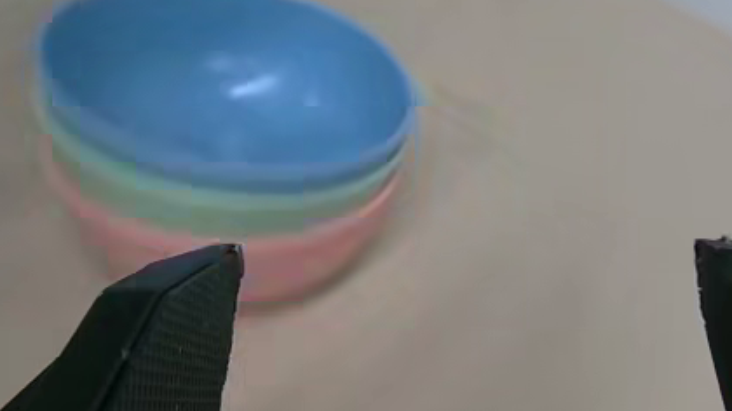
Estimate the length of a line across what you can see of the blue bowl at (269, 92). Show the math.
Actual size ≈ 13.0 cm
Edge pixels: (39, 54), (414, 116)
Apparent size = √((414 - 39)² + (116 - 54)²) = 380 px
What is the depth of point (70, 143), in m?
0.21
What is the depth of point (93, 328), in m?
0.07
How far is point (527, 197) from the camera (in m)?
0.36
